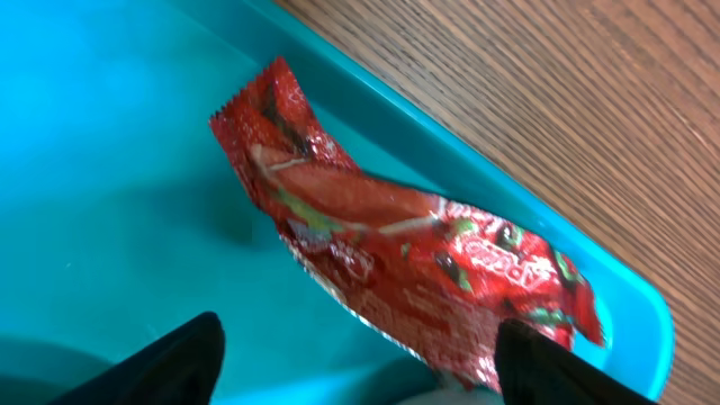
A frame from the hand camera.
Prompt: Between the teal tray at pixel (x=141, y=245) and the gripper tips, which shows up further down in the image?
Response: the gripper tips

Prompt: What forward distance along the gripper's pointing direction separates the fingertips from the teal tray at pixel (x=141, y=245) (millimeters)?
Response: about 27 millimeters

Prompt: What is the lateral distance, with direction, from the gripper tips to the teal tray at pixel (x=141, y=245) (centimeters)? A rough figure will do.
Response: 7 centimeters left

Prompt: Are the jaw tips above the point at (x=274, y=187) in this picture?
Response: no

